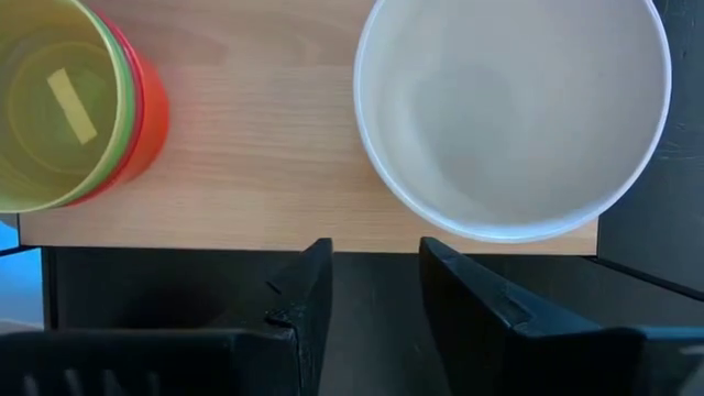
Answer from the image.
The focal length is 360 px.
the white bowl seen at (x=512, y=110) sideways distance from gripper (cm; use signs: + is right) ... 9.5
the yellow bowl seen at (x=50, y=99) in-plane fingertip correction (cm; positive means right and down) ... [-19.6, -3.5]
the white bowl seen at (x=512, y=110) axial distance ahead of gripper (cm) ... 14.6
the yellow bowl seen at (x=50, y=99) axial distance ahead of gripper (cm) ... 12.9
